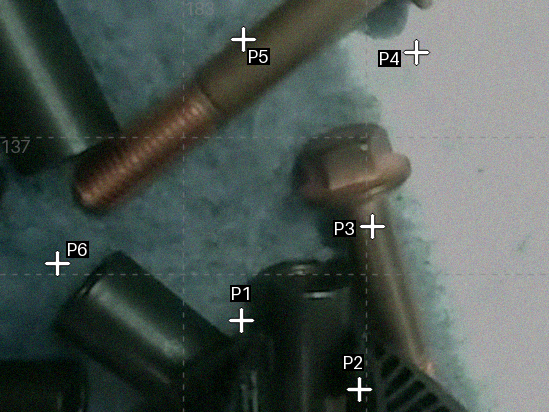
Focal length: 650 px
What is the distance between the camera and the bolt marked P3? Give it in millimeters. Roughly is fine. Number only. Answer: 112
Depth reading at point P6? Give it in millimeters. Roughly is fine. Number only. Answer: 125
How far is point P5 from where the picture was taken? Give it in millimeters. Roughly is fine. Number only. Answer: 108
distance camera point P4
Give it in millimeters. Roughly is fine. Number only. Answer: 116
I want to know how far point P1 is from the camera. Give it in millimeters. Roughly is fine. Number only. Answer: 129
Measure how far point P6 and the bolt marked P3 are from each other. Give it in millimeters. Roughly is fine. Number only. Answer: 59
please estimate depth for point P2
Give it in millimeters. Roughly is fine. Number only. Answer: 110
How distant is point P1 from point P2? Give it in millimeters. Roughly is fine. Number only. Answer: 30
